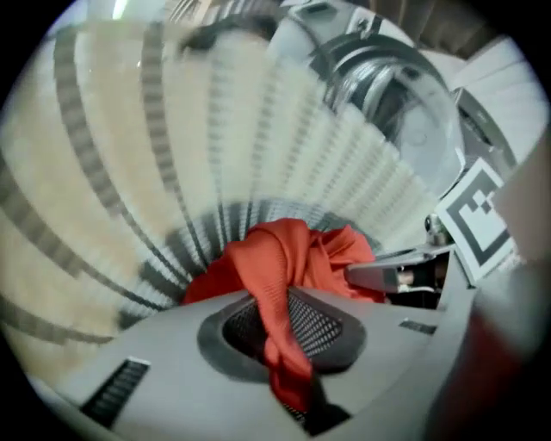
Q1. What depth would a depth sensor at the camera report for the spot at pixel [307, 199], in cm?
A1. 19.1 centimeters

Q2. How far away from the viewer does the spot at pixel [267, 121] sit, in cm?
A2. 9.0 centimeters

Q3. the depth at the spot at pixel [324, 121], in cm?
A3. 10.8 centimeters

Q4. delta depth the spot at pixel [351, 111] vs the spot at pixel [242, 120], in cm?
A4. 2.7 centimeters

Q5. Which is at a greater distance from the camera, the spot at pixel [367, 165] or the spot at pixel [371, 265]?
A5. The spot at pixel [367, 165]

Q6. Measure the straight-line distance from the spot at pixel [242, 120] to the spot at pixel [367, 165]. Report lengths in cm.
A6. 17.3 centimeters

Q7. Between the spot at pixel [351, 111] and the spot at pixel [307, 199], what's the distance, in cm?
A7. 12.9 centimeters

